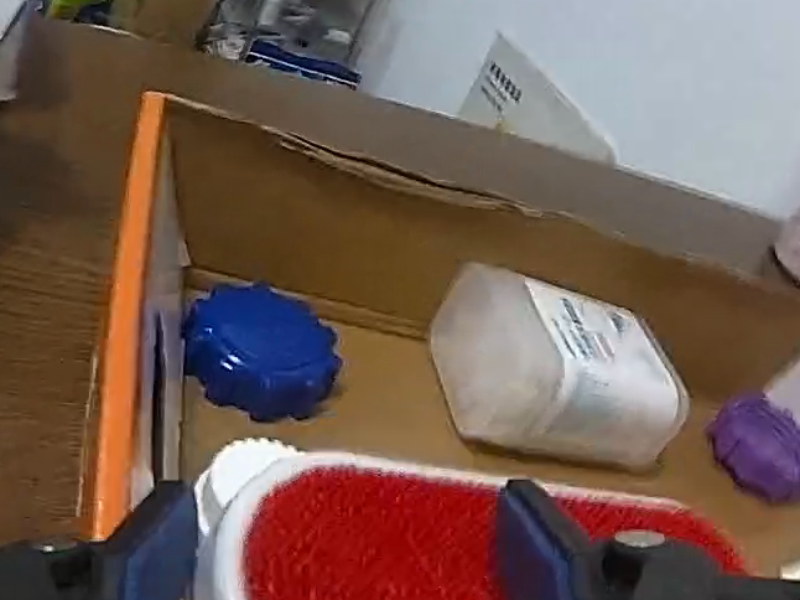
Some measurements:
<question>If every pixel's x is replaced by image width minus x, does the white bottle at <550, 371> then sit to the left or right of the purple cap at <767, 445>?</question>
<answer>Right.</answer>
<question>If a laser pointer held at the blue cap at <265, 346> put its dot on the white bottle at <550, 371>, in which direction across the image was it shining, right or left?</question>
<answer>Right.</answer>
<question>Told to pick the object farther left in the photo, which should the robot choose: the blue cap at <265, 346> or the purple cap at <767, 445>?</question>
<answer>The blue cap.</answer>
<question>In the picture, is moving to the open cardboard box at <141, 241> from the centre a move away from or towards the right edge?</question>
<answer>Away from.</answer>
